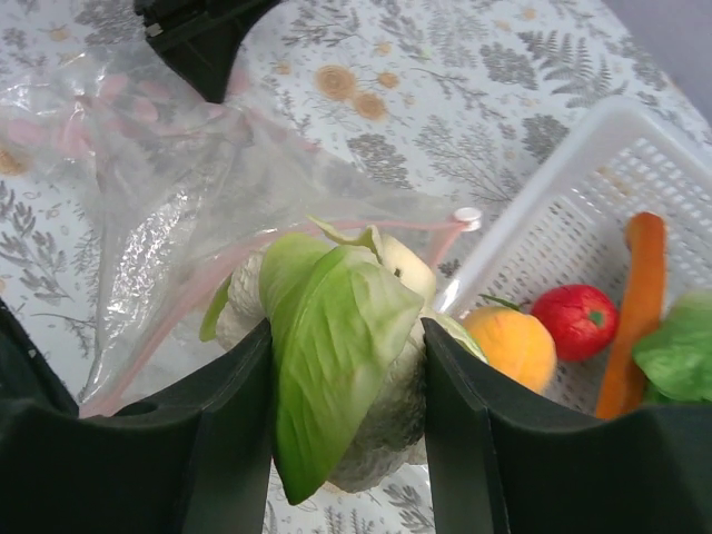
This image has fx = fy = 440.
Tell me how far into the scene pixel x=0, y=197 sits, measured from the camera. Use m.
about 0.34 m
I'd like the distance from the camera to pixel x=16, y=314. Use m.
about 0.32 m
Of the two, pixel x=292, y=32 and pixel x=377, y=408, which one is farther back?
pixel x=292, y=32
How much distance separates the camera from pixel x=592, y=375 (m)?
about 0.40 m
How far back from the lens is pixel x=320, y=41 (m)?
about 0.43 m
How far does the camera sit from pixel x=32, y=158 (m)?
about 0.35 m
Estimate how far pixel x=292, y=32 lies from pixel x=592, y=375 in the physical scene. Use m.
about 0.44 m
